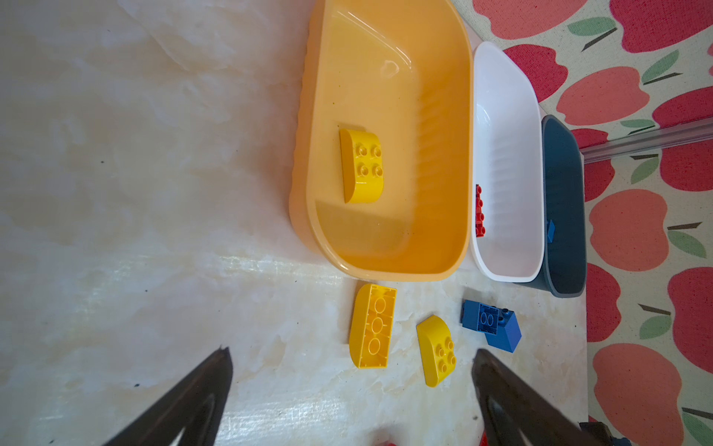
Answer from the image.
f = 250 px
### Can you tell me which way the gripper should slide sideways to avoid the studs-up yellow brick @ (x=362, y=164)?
left

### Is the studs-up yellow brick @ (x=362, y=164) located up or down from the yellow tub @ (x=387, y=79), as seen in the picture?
down

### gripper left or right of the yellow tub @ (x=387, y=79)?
left

